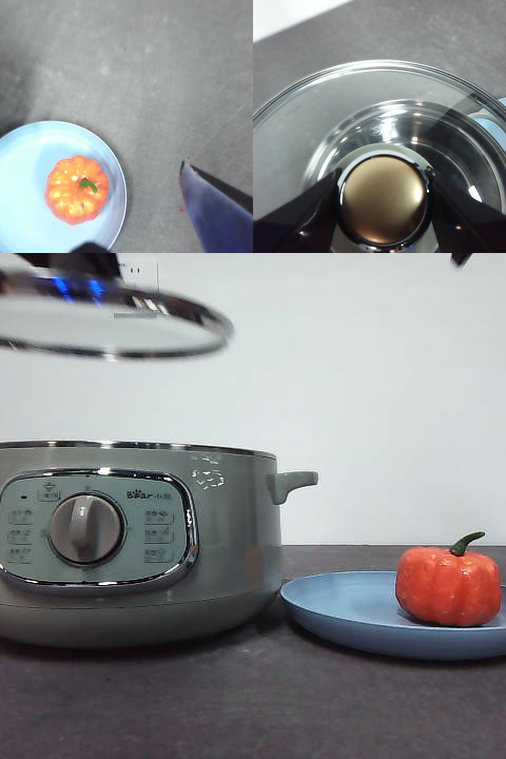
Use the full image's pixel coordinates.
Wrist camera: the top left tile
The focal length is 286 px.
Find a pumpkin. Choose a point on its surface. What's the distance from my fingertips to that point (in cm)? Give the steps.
Where the fingertips would meet: at (85, 168), depth: about 13.4 cm
Pumpkin: at (77, 188), depth: about 33.4 cm
Forward = object depth - fingertip depth = 33.4 - 13.4 = 20.0 cm
Right of the fingertips: about -0.9 cm
Down from the fingertips: about 6.1 cm
Total distance = sqrt(forward^2 + right^2 + down^2) = sqrt(20.0^2 + (-0.9)^2 + 6.1^2) = 20.9 cm
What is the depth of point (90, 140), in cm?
40.3
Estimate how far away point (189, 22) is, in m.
0.540
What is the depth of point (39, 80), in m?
0.474
